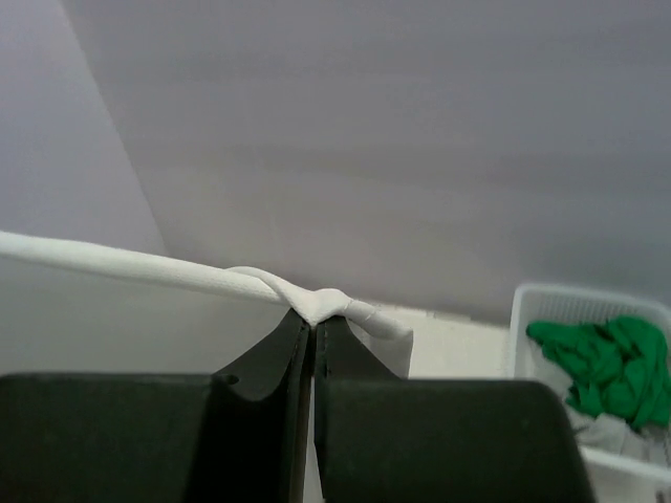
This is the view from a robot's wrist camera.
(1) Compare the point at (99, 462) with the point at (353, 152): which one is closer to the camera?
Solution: the point at (99, 462)
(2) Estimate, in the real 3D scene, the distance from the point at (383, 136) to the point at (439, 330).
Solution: 0.423 m
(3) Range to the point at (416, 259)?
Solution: 0.890 m
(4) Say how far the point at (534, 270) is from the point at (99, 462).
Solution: 0.870 m
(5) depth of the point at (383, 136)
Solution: 0.755 m
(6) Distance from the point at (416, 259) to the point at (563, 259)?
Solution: 0.281 m
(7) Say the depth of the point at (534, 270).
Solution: 0.799 m
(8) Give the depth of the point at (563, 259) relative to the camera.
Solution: 0.763 m
